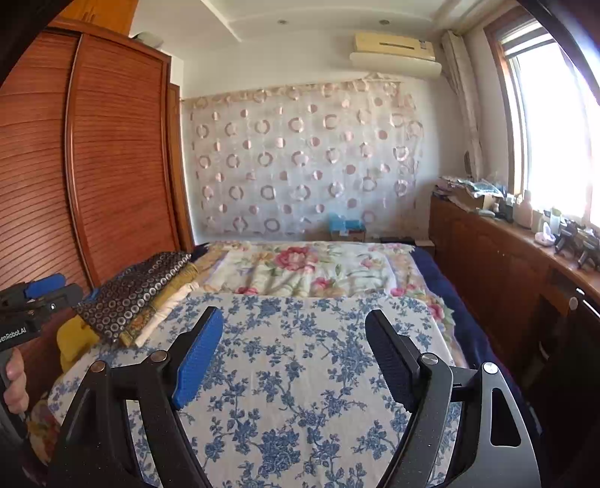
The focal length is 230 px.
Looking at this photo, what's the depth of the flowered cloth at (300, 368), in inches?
~13.0 inches
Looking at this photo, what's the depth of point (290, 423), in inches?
~9.3 inches
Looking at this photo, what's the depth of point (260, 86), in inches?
~69.8 inches
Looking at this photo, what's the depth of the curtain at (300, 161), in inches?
~78.5 inches
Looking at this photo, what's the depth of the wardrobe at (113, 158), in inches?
~30.5 inches
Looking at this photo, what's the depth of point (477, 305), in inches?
~44.7 inches
